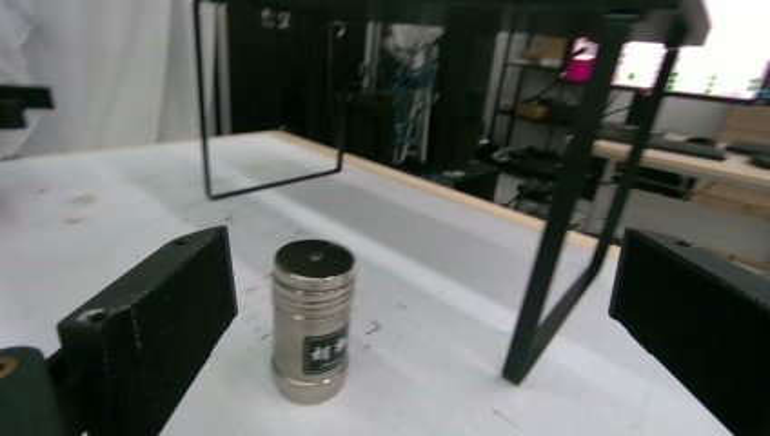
### How long is the cylinder in reality? (Use "none" if it's out of view.)
Looks like 8.7 cm.

